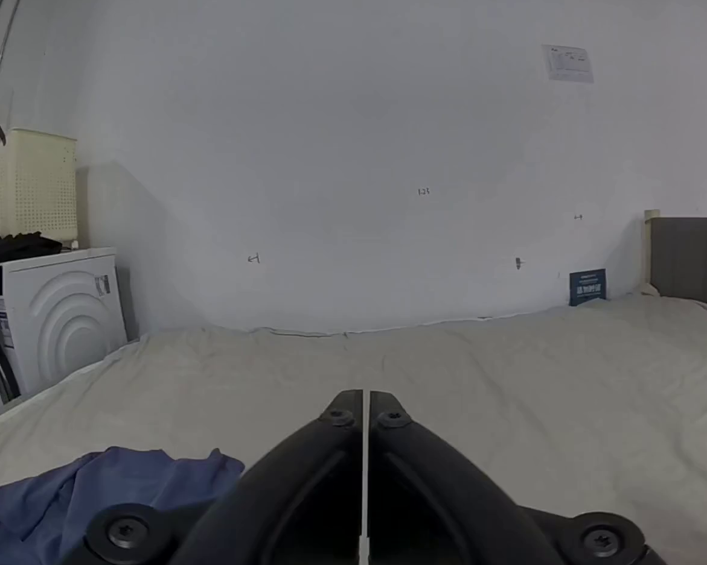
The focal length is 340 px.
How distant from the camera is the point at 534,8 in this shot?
97.0cm

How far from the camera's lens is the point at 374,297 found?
122.7cm

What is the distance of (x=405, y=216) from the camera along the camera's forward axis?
1.173 meters

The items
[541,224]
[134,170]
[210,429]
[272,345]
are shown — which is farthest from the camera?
[134,170]

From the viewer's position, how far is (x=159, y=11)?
3.562ft

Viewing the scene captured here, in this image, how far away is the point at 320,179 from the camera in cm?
117.6

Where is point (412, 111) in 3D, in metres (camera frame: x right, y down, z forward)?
(0.206, -0.607, 1.106)

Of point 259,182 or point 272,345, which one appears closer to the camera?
point 272,345

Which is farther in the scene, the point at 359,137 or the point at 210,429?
the point at 359,137

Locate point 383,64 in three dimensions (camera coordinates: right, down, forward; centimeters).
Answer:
(10.2, -79.1, 108.1)

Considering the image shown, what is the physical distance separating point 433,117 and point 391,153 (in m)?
0.203

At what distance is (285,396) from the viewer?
0.705 meters

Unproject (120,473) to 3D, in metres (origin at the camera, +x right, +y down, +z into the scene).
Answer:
(-0.353, 0.301, 0.399)

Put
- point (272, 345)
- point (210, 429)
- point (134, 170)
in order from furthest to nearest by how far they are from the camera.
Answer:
point (134, 170), point (272, 345), point (210, 429)

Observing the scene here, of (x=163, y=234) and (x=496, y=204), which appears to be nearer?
(x=496, y=204)

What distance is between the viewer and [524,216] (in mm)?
1136

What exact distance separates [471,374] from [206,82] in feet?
4.527

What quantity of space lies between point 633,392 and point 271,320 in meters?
1.147

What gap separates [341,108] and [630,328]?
118.9 centimetres

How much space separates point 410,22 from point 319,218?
842 millimetres

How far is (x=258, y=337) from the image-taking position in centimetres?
111.3

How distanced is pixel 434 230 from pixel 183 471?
3.386 feet

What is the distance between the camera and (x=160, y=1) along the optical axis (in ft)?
3.521
